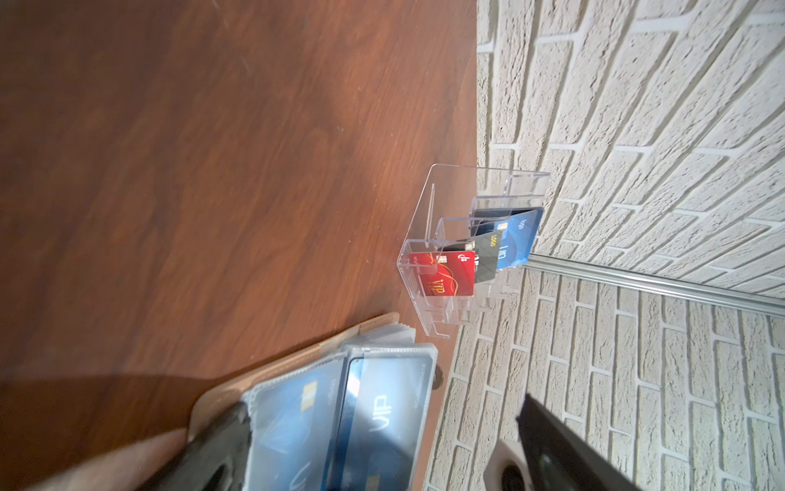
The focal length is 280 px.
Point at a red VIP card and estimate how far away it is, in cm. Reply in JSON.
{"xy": [451, 282], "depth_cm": 26.3}
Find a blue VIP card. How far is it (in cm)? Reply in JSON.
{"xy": [292, 404], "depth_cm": 11.7}
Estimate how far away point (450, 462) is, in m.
0.706
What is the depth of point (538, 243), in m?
0.778
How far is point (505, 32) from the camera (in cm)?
34.9
